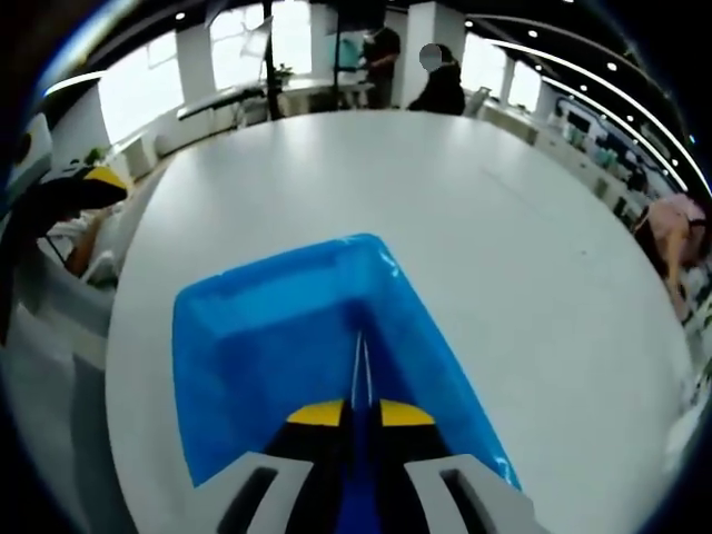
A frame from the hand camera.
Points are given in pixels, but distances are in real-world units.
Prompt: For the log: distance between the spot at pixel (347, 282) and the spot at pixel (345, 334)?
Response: ~3.4 centimetres

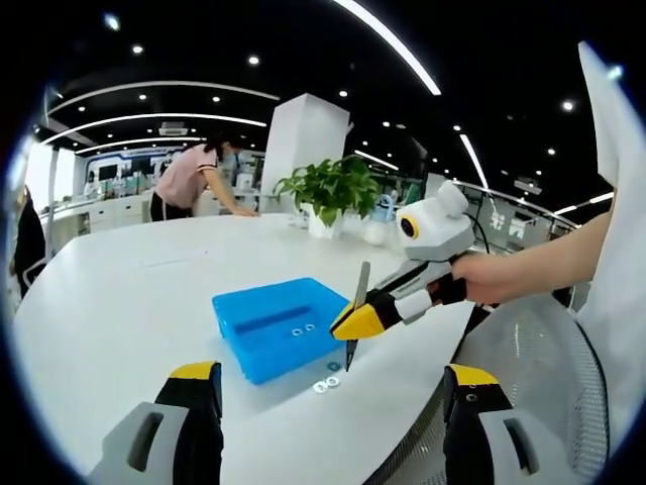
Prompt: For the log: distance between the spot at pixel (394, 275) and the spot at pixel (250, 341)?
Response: ~20.4 centimetres

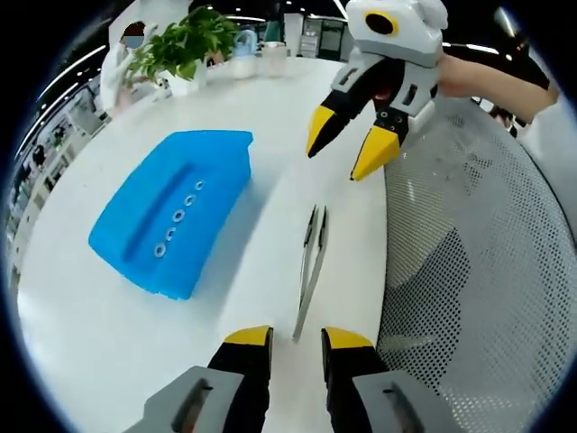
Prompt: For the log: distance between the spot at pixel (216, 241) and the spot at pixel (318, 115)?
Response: ~14.8 centimetres

